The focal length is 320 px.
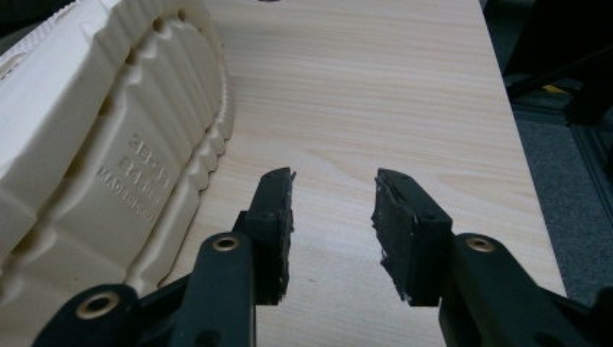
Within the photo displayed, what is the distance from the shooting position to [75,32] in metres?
0.111

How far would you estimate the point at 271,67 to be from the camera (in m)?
0.285

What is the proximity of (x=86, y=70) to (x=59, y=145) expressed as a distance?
0.028 metres

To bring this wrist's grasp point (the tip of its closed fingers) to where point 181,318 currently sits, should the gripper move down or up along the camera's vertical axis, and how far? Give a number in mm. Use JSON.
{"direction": "down", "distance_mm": 17}

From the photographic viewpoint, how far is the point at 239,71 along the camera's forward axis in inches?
11.09

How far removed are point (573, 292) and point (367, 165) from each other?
868 mm

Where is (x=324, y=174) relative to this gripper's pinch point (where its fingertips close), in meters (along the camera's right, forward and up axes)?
(0.003, 0.091, 0.006)

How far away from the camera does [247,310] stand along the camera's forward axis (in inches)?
2.06

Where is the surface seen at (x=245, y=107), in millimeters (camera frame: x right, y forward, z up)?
(-48, 249, 52)

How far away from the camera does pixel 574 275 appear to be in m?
0.782

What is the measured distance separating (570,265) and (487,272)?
1.002 m

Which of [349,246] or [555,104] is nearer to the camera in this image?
[349,246]

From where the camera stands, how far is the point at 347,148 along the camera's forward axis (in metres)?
0.219

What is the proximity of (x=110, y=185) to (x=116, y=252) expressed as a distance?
2.9 cm

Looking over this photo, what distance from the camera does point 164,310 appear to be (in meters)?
0.064

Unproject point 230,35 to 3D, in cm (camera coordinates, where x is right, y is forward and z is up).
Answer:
(-7.8, 32.5, 14.3)

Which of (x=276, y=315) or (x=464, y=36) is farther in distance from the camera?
(x=464, y=36)

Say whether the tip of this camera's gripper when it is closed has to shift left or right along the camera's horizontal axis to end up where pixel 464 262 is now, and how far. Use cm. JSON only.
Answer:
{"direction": "right", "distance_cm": 2.4}

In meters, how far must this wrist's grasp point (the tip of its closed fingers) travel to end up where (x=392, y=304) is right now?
0.076

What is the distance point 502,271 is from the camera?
0.061 m

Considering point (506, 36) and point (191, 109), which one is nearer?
point (191, 109)

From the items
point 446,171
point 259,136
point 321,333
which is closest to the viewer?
point 321,333

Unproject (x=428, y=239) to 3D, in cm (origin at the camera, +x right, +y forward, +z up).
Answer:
(2.9, 7.3, -1.5)

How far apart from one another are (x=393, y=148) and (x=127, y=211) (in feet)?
0.540

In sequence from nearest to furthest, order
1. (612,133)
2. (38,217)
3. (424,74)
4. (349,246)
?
(38,217) < (349,246) < (424,74) < (612,133)

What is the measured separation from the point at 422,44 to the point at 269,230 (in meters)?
0.300

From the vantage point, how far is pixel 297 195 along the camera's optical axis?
0.193 m
